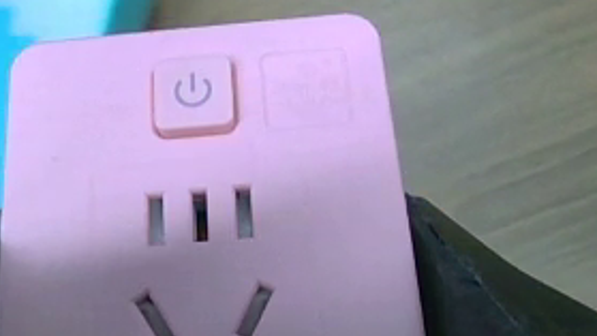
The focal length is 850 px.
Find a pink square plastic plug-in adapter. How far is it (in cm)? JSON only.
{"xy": [208, 264], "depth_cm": 11.8}
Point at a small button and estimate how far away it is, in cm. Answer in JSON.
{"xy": [193, 88], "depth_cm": 12.6}
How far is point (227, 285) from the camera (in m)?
0.117
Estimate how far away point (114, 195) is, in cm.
12.2
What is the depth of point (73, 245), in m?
0.120
